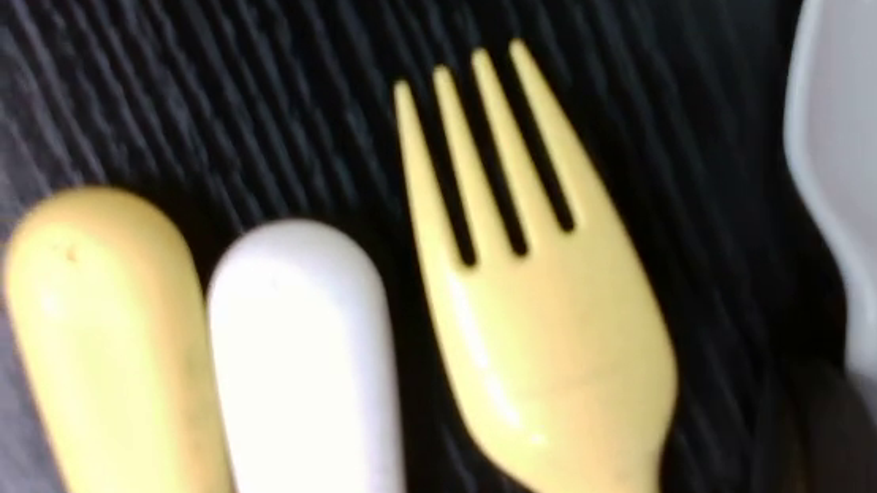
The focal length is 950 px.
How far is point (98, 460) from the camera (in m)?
0.11
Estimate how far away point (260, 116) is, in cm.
11.6
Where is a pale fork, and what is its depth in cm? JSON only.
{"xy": [550, 332], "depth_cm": 10.9}
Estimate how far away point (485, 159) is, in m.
0.12
